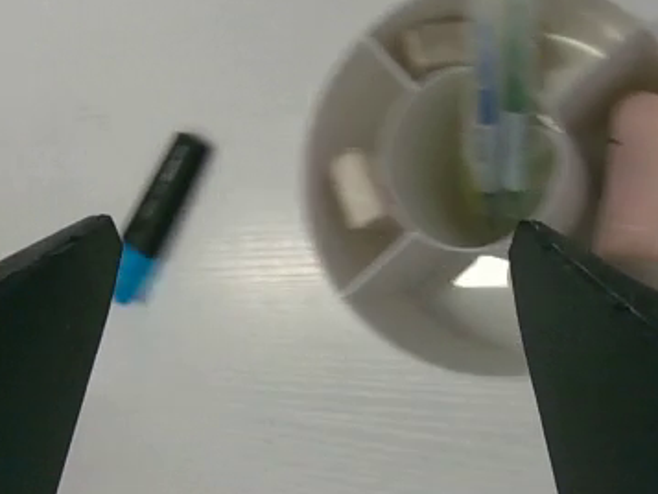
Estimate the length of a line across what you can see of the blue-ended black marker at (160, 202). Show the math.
Actual span ≈ 10.5 cm
Opposite edges: (116, 298), (193, 135)
Apparent span = √((193 − 116)² + (298 − 135)²) = 180 px
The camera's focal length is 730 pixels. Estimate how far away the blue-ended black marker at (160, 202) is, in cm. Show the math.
Depth = focal length × actual span ÷ apparent span = 730 × 10.5 ÷ 180 = 42.6 cm
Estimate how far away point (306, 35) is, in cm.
41.0
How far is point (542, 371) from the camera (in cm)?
12.7
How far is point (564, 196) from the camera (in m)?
0.23
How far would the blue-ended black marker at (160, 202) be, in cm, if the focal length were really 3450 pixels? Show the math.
Depth = focal length × actual span ÷ apparent span = 3450 × 10.5 ÷ 180 = 201.2 cm
